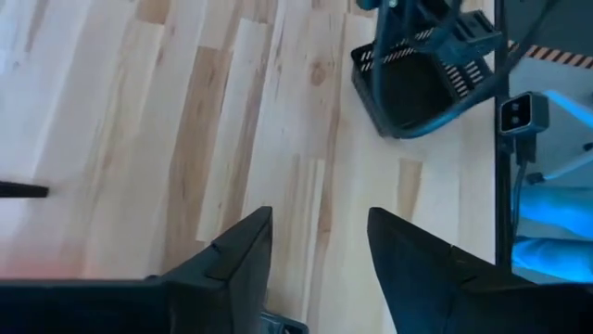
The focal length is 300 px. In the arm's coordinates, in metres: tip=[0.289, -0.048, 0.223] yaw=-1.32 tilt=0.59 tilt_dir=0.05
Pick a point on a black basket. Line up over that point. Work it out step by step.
Black basket: at (424, 84)
Spot straight below the gripper: (280, 233)
Gap right in the picture ≈ 0.183 m
Gap up in the picture ≈ 0.186 m
Picture right, in the arm's axes = (cos(yaw), sin(yaw)) = (cos(-1.32), sin(-1.32)) = (0.248, -0.969)
Picture up, in the arm's axes = (-sin(yaw), cos(yaw)) = (0.969, 0.248)
Move = gap right · picture right + gap up · picture up = 0.183 · (0.248, -0.969) + 0.186 · (0.969, 0.248) = (0.226, -0.131) m
Target = tip + move = (0.289, -0.048) + (0.226, -0.131) = (0.515, -0.179) m
Length of the move = √(0.226² + (-0.131)²) = 0.261 m
Lined up to begin with (within 0.02 m)? 0.261 ≥ 0.02, so no
